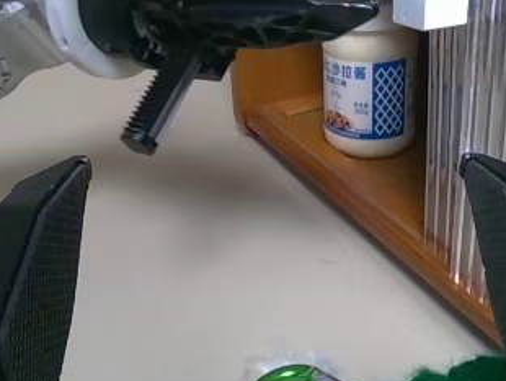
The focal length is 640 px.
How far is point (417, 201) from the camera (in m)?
0.32
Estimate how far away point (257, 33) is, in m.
0.23
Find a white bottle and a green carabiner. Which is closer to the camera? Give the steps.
White bottle: pixel (369, 66), depth ≈ 34.3 cm
Green carabiner: pixel (310, 376), depth ≈ 15.5 cm
Comparison: 15.5 < 34.3
Closer: green carabiner
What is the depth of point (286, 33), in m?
0.22
